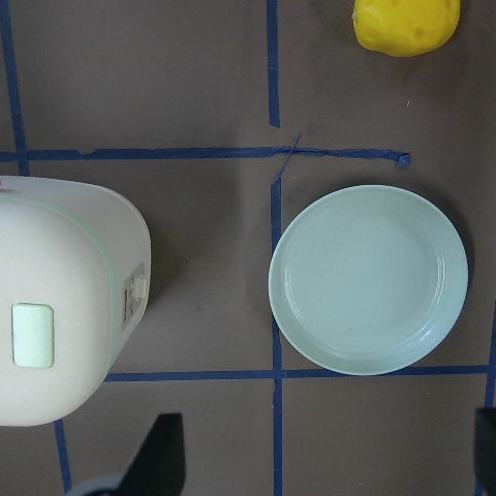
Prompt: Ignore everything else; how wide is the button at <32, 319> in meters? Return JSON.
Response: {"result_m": 0.026}

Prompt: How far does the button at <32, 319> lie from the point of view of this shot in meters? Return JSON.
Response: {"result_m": 0.307}

